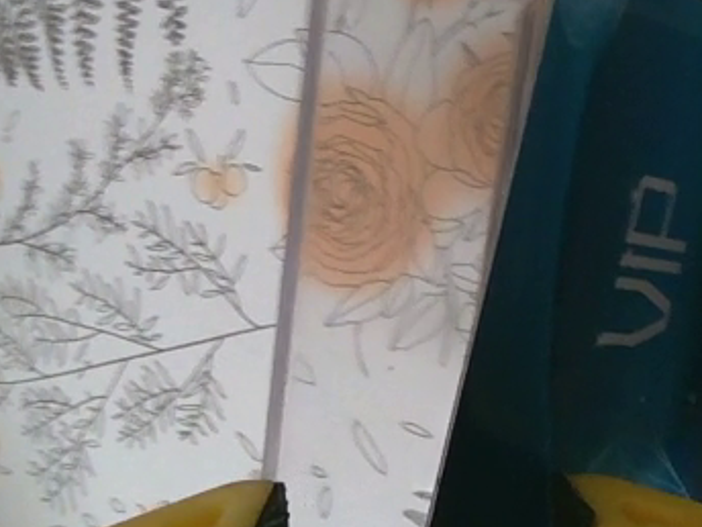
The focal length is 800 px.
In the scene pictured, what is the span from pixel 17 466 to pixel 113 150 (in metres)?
0.12

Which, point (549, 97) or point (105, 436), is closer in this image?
point (549, 97)

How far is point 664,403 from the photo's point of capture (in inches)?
4.13

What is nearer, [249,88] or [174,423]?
[249,88]

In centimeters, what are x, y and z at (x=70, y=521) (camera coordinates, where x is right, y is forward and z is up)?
(-8.7, 25.9, -8.0)

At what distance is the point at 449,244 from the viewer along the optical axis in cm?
16.5

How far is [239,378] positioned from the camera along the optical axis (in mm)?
207

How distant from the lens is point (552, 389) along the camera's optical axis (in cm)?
8.9

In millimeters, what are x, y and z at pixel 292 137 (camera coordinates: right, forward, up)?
(-14, 188, 30)

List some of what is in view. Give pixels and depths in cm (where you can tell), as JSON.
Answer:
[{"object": "clear plastic box", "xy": [364, 190]}, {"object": "blue credit card", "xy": [649, 272], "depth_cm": 9.5}]

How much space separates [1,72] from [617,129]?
9.20 inches

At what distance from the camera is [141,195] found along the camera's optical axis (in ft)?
0.73

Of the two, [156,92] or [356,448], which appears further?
[156,92]

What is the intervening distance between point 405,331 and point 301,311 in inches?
1.17

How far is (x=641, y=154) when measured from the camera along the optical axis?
3.44 inches

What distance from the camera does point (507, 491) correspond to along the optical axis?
88 millimetres

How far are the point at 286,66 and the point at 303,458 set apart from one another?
0.09 meters

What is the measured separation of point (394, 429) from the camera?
0.18 metres
